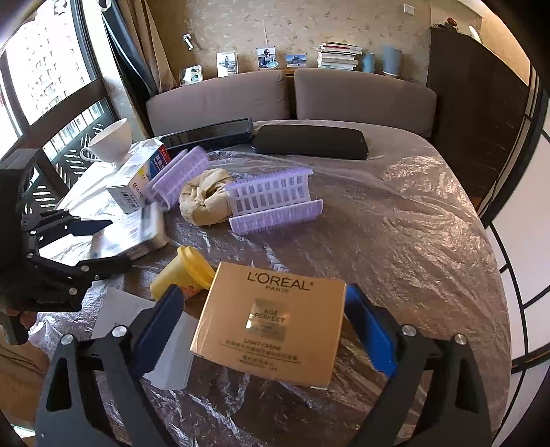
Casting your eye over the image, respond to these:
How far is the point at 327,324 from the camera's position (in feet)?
0.249

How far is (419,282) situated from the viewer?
5.15 inches

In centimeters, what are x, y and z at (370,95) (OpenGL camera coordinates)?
(59.8, 79.3, -91.9)

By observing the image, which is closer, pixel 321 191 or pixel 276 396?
pixel 276 396

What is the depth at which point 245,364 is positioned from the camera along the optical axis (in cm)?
7.0

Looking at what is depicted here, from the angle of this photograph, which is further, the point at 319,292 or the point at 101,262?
the point at 101,262

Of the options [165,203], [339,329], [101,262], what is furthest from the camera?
[165,203]

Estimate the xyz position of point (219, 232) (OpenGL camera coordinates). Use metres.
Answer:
(-0.041, 0.002, -0.184)

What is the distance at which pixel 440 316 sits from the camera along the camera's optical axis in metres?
0.111

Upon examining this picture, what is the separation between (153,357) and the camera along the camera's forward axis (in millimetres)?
69

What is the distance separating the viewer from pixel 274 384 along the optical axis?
0.108m

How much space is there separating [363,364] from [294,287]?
0.080 metres

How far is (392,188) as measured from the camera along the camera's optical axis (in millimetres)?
192

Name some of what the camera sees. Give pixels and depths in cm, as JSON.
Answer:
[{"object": "yellow cup", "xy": [185, 271], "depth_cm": 13.0}, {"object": "round table", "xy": [412, 240], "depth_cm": 15.3}]

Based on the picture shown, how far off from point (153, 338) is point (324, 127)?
0.299m

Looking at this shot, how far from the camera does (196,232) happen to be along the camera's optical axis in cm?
18.7

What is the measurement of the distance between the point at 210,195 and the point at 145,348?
0.149 m

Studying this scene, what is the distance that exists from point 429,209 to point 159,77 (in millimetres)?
1548
